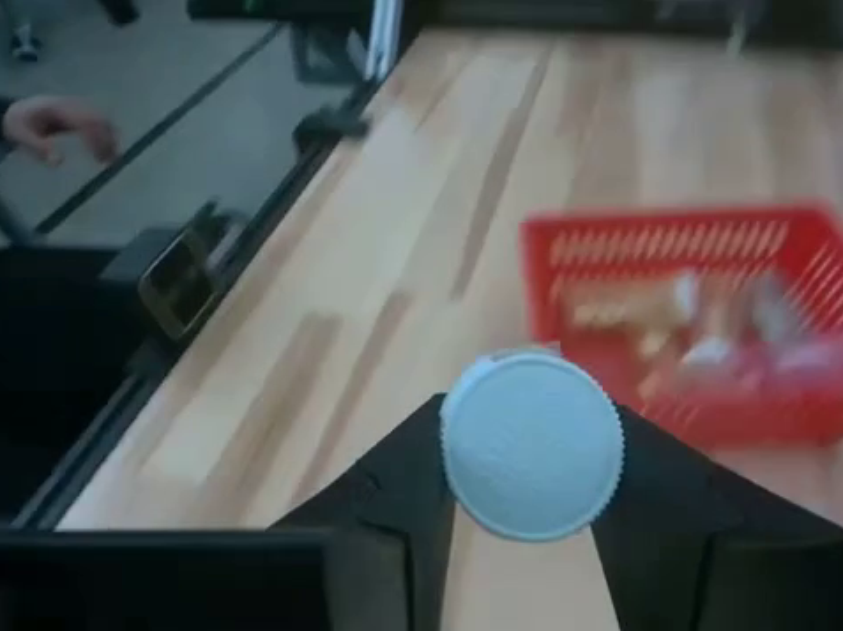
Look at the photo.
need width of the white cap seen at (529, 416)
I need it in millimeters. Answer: 25 millimeters.
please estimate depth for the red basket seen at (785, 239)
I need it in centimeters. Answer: 29.4 centimeters.
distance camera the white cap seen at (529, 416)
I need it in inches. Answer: 3.2 inches.
